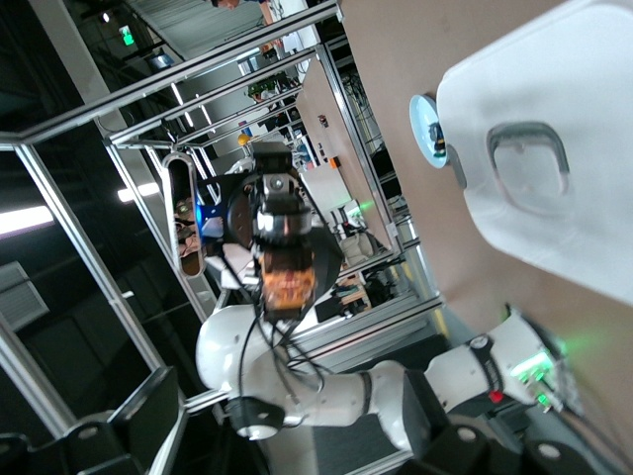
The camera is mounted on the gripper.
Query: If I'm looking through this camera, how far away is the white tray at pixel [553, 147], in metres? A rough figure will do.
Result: 0.32
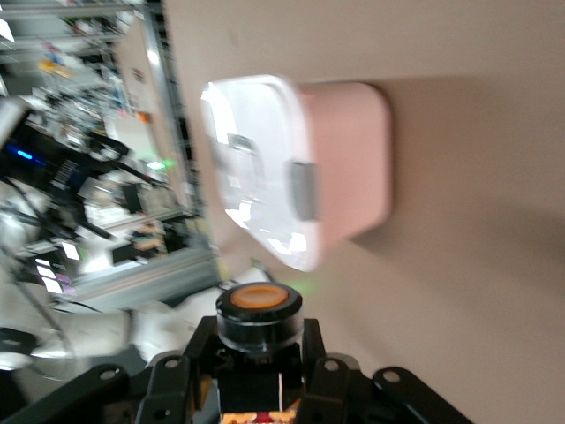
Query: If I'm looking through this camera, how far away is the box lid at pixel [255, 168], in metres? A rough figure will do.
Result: 0.46
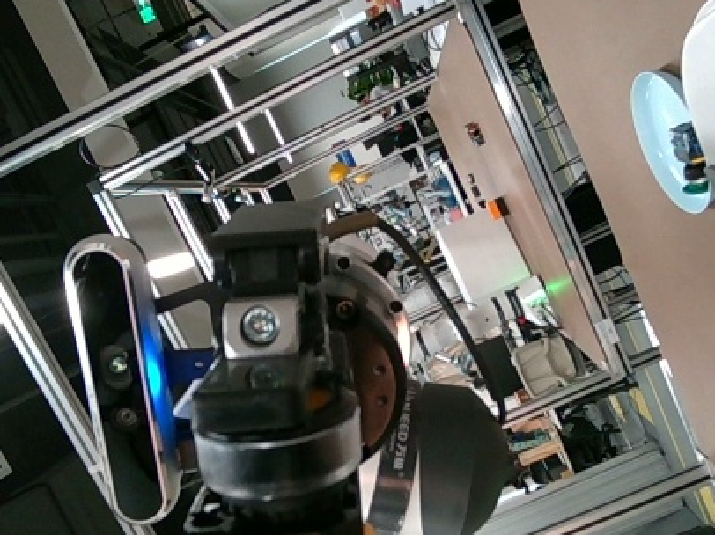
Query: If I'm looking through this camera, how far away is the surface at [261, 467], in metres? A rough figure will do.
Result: 0.23
